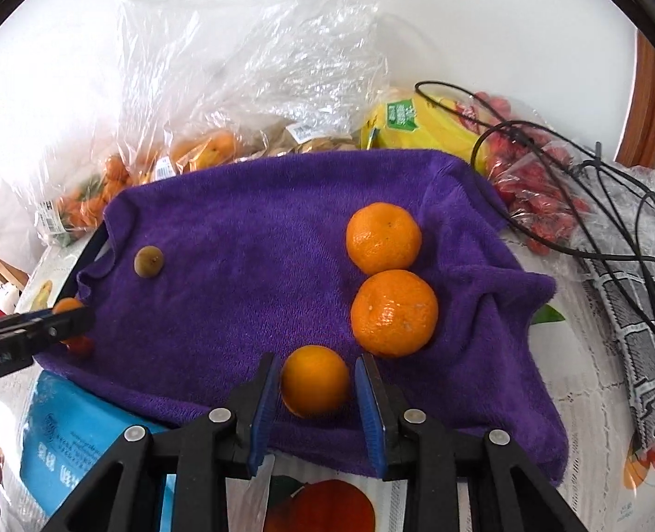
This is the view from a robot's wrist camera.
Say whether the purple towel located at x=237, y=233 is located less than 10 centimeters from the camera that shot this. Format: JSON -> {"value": false}
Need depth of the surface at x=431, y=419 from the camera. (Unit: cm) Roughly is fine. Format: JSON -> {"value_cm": 7}
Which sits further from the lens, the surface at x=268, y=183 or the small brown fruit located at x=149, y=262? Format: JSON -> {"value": "surface at x=268, y=183"}
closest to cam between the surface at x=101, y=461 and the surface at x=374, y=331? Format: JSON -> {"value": "surface at x=101, y=461"}
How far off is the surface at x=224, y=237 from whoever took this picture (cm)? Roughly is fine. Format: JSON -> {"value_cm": 22}
